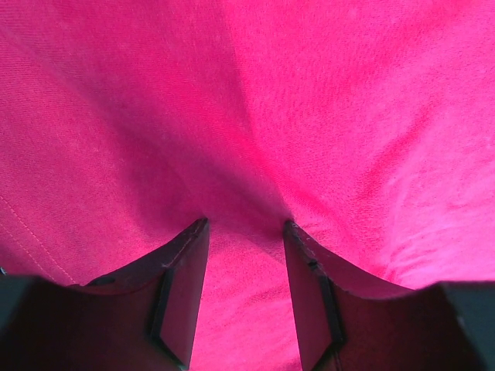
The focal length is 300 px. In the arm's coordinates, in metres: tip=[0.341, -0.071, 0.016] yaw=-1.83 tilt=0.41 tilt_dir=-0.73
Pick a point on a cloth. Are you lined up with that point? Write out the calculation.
Cloth: at (337, 116)
Going straight down, the gripper lands at: (243, 223)
Error right in the image ~ 0.041 m
Error up in the image ~ 0.053 m
Image right, in the arm's axes = (cos(yaw), sin(yaw)) = (cos(-1.83), sin(-1.83)) = (-0.256, -0.967)
Image up, in the arm's axes = (-sin(yaw), cos(yaw)) = (0.967, -0.256)
Move = error right * image right + error up * image up = 0.041 * (-0.256, -0.967) + 0.053 * (0.967, -0.256) = (0.041, -0.053) m
Goal = tip + move = (0.341, -0.071) + (0.041, -0.053) = (0.382, -0.124) m
Distance to move = sqrt(0.041**2 + (-0.053)**2) = 0.067 m
Lined up (within 0.02 m)? 0.067 >= 0.02, so no
